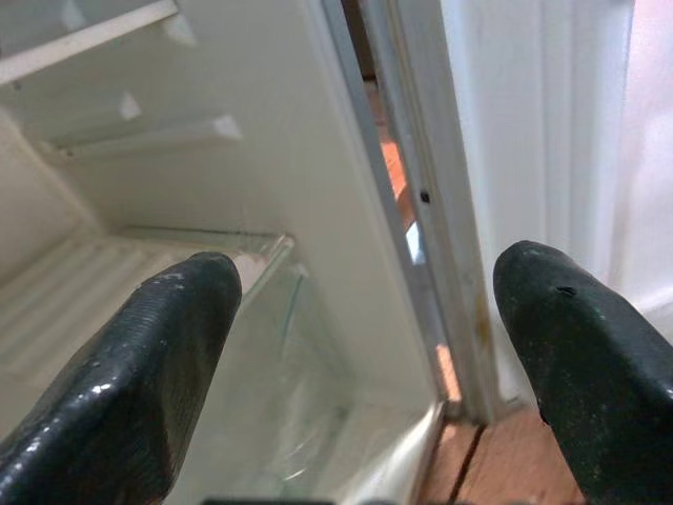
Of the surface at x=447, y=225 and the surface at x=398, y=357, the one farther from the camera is the surface at x=398, y=357.
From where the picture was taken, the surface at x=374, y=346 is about 39.2 cm away.
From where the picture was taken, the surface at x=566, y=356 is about 7.2 cm away.
